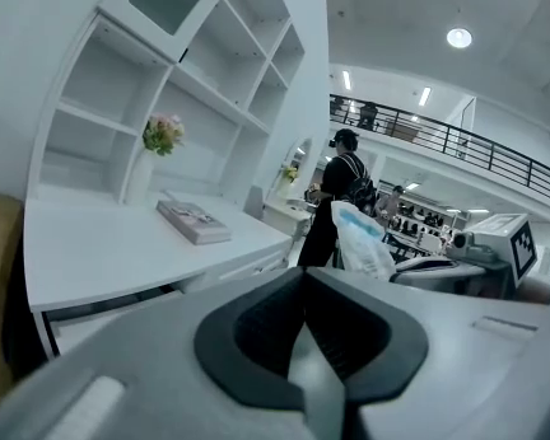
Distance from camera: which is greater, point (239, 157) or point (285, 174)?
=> point (285, 174)
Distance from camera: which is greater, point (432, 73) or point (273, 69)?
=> point (432, 73)
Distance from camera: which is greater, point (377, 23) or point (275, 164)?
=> point (377, 23)
